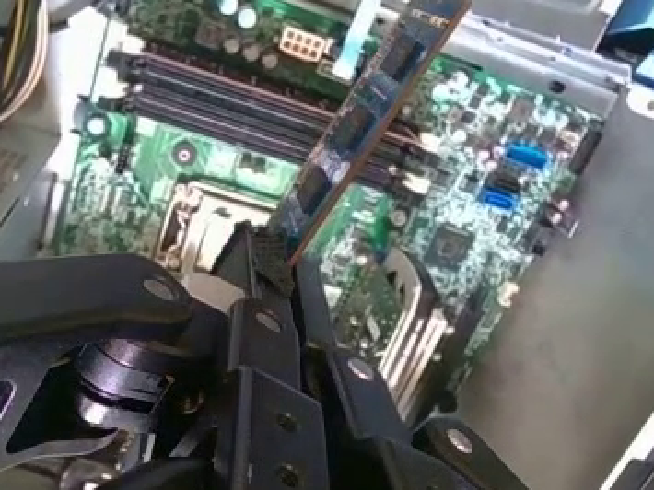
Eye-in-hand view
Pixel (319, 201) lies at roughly 15.9 cm from the camera.
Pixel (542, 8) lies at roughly 26.9 cm from the camera.
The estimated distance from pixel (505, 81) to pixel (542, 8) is 10.0 cm.
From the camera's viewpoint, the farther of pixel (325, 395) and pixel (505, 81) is pixel (505, 81).
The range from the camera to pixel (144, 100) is 33.6 cm.
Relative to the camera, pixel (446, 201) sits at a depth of 38.6 cm.
